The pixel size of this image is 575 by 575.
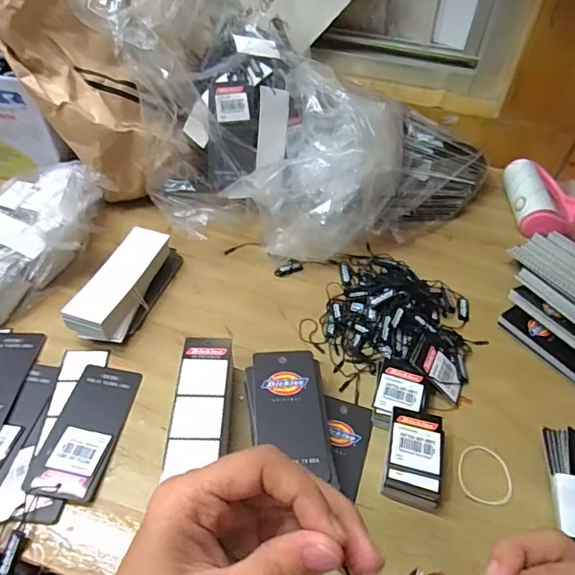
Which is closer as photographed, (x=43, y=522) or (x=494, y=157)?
(x=43, y=522)

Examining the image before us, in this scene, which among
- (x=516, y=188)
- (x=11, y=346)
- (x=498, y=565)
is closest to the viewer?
(x=498, y=565)

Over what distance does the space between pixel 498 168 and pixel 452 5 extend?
0.216 m

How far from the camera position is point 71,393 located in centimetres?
38.5

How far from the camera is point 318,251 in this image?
0.491m

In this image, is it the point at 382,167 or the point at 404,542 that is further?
the point at 382,167

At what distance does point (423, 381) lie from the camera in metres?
0.392

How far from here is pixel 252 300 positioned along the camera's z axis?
472 mm

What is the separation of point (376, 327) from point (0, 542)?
32.6cm

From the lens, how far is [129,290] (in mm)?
427

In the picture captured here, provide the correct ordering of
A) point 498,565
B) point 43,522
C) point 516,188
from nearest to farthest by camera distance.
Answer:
point 498,565 < point 43,522 < point 516,188

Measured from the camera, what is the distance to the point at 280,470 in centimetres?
16.8

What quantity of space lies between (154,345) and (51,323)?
10.0cm

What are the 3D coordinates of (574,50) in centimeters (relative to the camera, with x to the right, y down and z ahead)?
(32.7, -27.0, 53.8)

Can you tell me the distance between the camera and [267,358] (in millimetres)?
388

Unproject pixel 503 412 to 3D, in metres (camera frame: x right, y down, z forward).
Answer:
(0.183, 0.106, 0.401)

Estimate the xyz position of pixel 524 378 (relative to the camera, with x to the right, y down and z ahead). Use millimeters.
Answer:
(214, 82, 426)

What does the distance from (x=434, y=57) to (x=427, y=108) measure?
0.083m

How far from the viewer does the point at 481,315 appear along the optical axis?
0.467 metres

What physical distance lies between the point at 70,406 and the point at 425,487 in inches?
10.87

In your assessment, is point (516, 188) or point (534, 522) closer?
point (534, 522)

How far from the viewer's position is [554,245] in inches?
19.71

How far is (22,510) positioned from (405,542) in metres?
0.263
